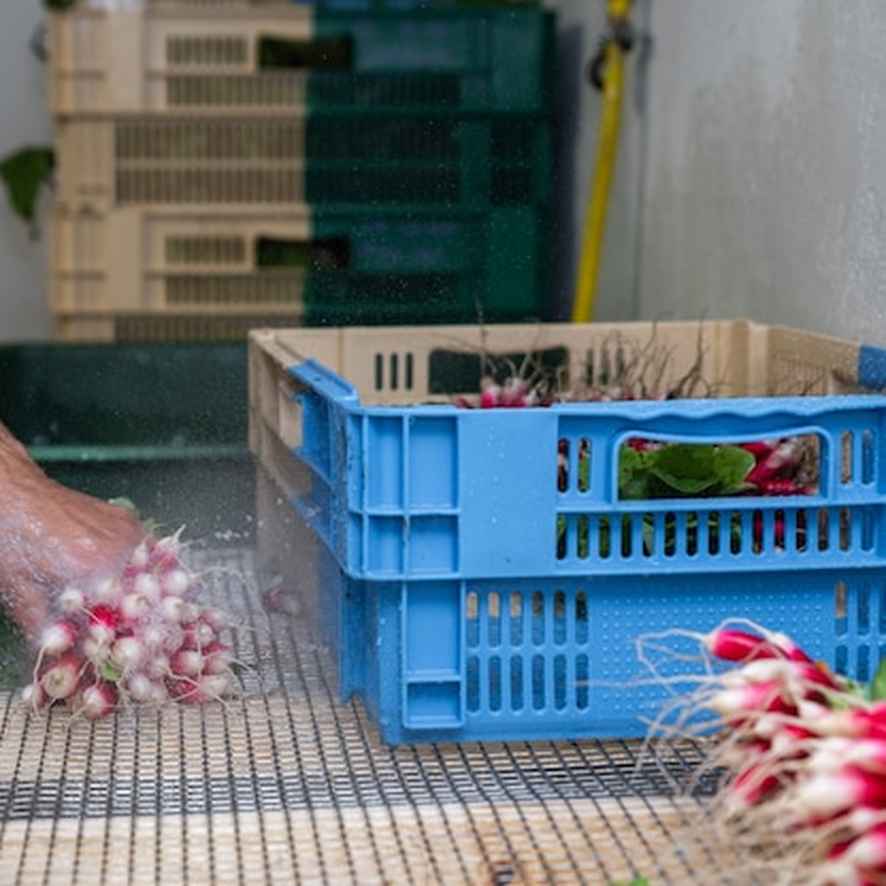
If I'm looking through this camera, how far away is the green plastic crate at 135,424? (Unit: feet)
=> Approx. 8.9 feet.
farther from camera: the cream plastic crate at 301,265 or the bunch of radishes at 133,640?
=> The cream plastic crate.
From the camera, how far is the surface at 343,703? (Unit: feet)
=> Approx. 5.6 feet.
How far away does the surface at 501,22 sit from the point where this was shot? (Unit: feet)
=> Approx. 9.4 feet.
